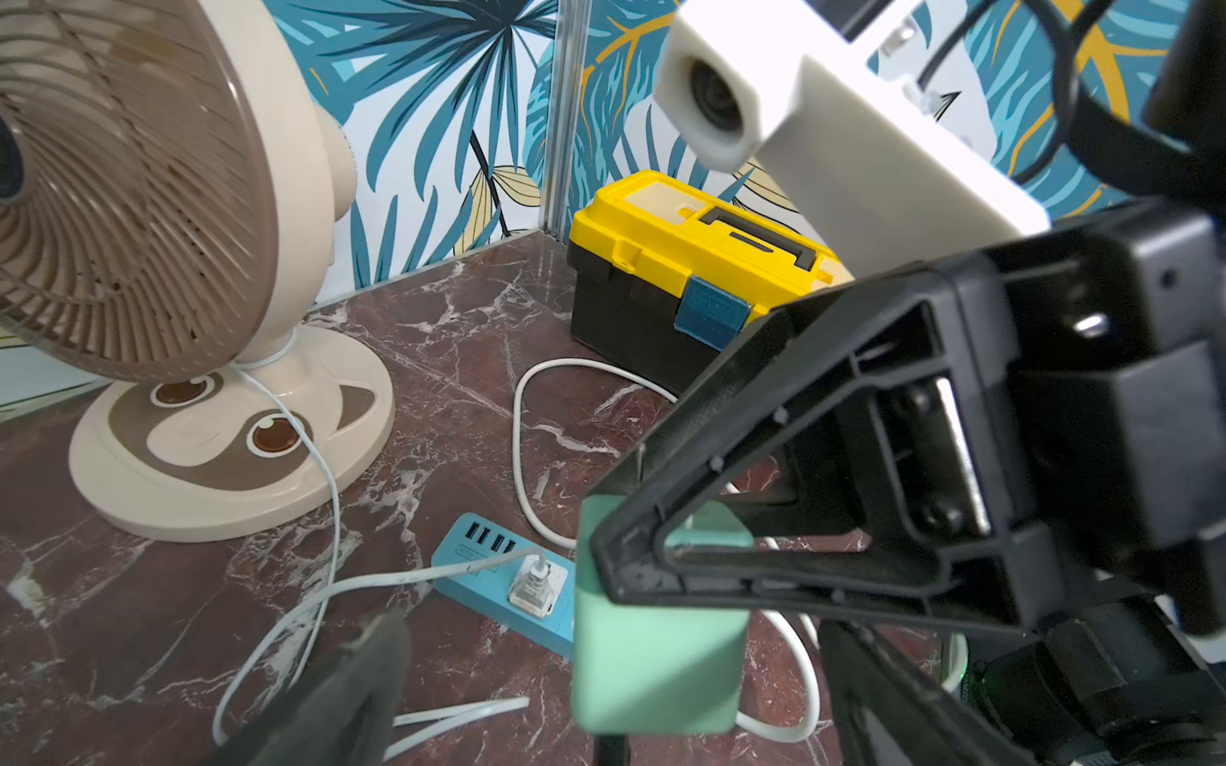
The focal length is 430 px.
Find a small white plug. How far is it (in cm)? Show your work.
Position in the image: (532, 586)
Opposite edges: (515, 577), (558, 596)
Size in pixels = sqrt((558 - 515)^2 + (596 - 577)^2) = 47 px
Actual size ≈ 3.4 cm
Distance from the camera = focal length * actual size / size in pixels = 430 * 3.4 / 47 = 31.1 cm
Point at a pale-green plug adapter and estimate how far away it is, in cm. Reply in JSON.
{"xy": [652, 654], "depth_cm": 9.5}
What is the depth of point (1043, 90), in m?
0.398
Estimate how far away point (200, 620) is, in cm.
28.2
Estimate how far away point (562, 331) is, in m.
0.577
